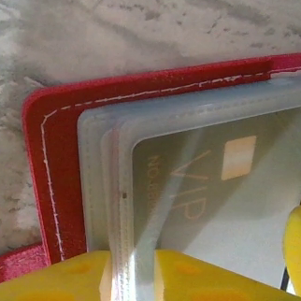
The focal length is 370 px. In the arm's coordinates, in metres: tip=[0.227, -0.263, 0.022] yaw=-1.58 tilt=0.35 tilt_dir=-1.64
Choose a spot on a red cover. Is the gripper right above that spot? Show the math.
Red cover: pixel (40, 160)
Going straight down, the gripper lands at: (132, 270)
Gap right in the image ≈ -0.018 m
Gap up in the image ≈ 0.034 m
Image right, in the arm's axes = (cos(yaw), sin(yaw)) = (cos(-1.58), sin(-1.58)) = (-0.009, -1.000)
Image up, in the arm's axes = (-sin(yaw), cos(yaw)) = (1.000, -0.009)
Move = gap right × image right + gap up × image up = -0.018 × (-0.009, -1.000) + 0.034 × (1.000, -0.009) = (0.034, 0.018) m
New position = tip + move = (0.227, -0.263) + (0.034, 0.018) = (0.261, -0.245) m
Length of the move = √(0.034² + 0.018²) = 0.038 m
Lined up (within 0.02 m)? 0.038 ≥ 0.02, so no
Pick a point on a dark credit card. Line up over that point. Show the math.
Dark credit card: pixel (225, 188)
Going straight down, the gripper lands at: (132, 270)
Gap right in the image ≈ 0.026 m
Gap up in the image ≈ 0.019 m
Image right, in the arm's axes = (cos(yaw), sin(yaw)) = (cos(-1.58), sin(-1.58)) = (-0.009, -1.000)
Image up, in the arm's axes = (-sin(yaw), cos(yaw)) = (1.000, -0.009)
Move = gap right × image right + gap up × image up = 0.026 × (-0.009, -1.000) + 0.019 × (1.000, -0.009) = (0.019, -0.026) m
New position = tip + move = (0.227, -0.263) + (0.019, -0.026) = (0.246, -0.289) m
Length of the move = √(0.019² + (-0.026)²) = 0.032 m
Lined up to begin with (within 0.02 m)? 0.032 ≥ 0.02, so no
